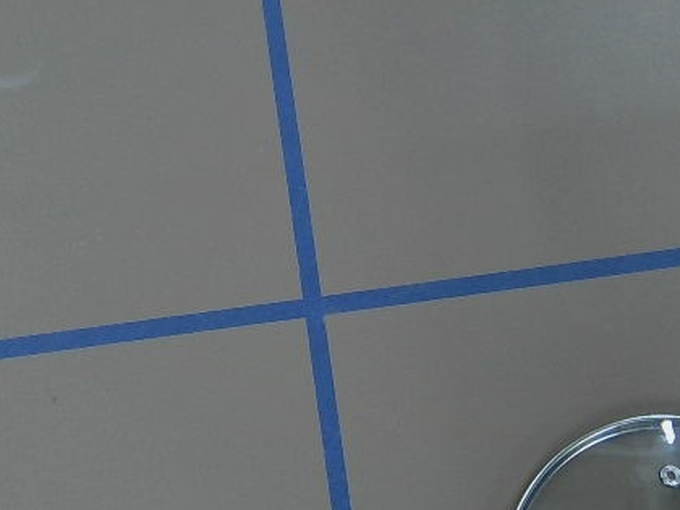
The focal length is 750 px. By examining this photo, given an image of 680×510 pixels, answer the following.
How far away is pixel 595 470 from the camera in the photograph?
1.274ft

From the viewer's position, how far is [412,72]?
42.5cm

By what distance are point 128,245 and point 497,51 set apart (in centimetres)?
22.9

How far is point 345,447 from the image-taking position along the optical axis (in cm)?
38.8

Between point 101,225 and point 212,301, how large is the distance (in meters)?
0.07

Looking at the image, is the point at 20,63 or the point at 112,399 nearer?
the point at 112,399

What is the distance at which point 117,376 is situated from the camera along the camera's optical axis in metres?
0.39

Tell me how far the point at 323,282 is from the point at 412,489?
0.12 meters

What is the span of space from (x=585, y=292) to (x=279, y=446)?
184 millimetres

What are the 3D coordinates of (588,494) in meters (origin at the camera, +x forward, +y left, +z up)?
(0.386, -0.130, -0.126)

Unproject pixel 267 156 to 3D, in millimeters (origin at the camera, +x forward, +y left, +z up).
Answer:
(414, 39, 53)

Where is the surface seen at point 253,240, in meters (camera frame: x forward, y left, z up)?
(0.405, 0.047, 0.008)

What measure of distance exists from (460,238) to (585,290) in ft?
0.24

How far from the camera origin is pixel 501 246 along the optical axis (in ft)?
1.34

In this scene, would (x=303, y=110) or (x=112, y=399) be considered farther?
(x=303, y=110)

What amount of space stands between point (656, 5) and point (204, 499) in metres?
0.37

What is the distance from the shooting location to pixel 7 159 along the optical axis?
0.41 m

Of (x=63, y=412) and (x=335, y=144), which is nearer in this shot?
(x=63, y=412)

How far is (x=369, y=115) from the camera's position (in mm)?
420

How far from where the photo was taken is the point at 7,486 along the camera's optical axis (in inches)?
14.92

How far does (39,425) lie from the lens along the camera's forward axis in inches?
15.15
